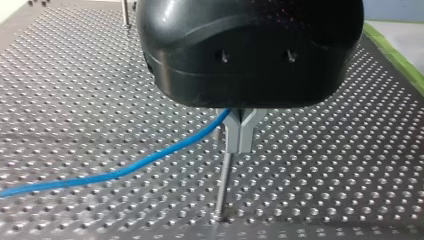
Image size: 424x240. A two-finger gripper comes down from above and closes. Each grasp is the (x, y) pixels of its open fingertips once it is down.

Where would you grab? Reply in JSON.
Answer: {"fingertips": [[143, 187], [145, 150]]}

